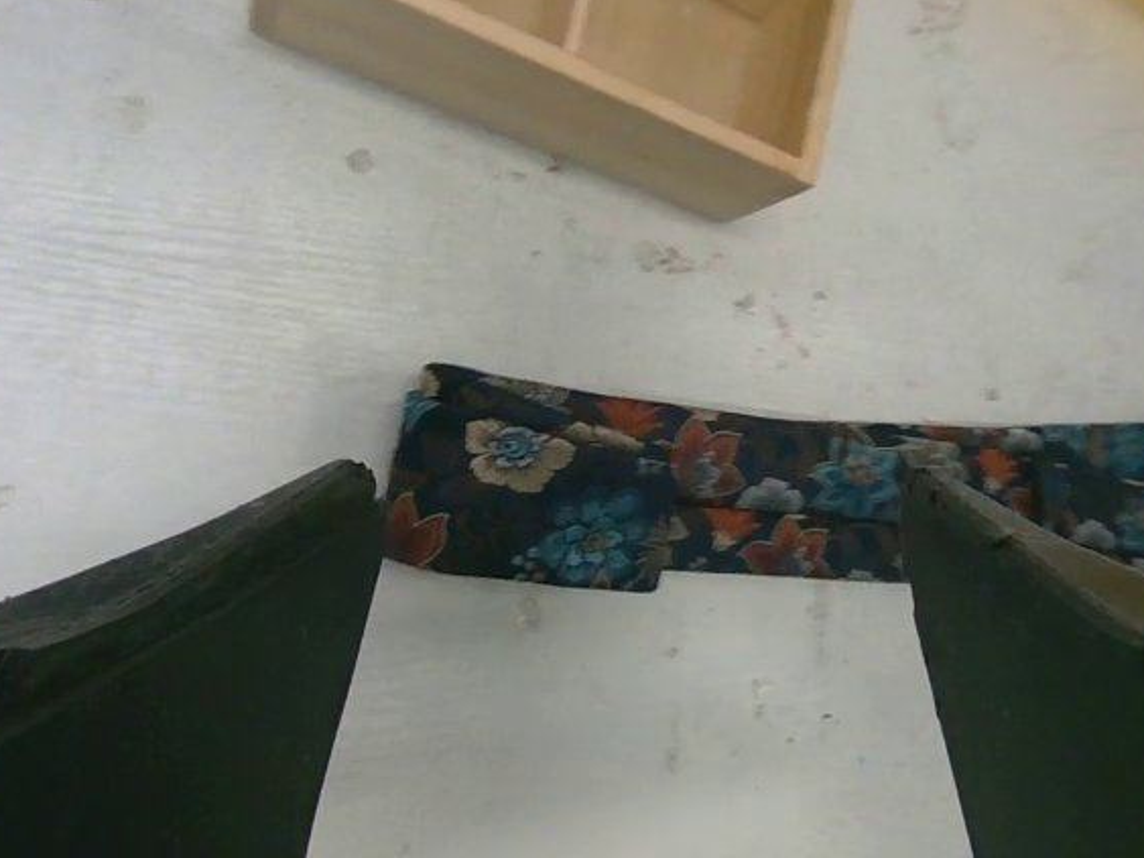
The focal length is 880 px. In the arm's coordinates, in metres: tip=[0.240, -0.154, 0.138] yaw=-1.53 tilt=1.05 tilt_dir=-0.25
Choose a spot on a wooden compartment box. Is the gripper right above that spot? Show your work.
Wooden compartment box: pixel (614, 15)
Spot straight below the gripper: (496, 473)
Error right in the picture ≈ 0.045 m
Error up in the picture ≈ 0.152 m
Picture right, in the arm's axes = (cos(yaw), sin(yaw)) = (cos(-1.53), sin(-1.53)) = (0.041, -0.999)
Picture up, in the arm's axes = (-sin(yaw), cos(yaw)) = (0.999, 0.041)
Move = error right × picture right + error up × picture up = 0.045 × (0.041, -0.999) + 0.152 × (0.999, 0.041) = (0.154, -0.039) m
Target = tip + move = (0.240, -0.154) + (0.154, -0.039) = (0.394, -0.193) m
Length of the move = √(0.154² + (-0.039)²) = 0.159 m
Lined up (within 0.02 m)? 0.159 ≥ 0.02, so no
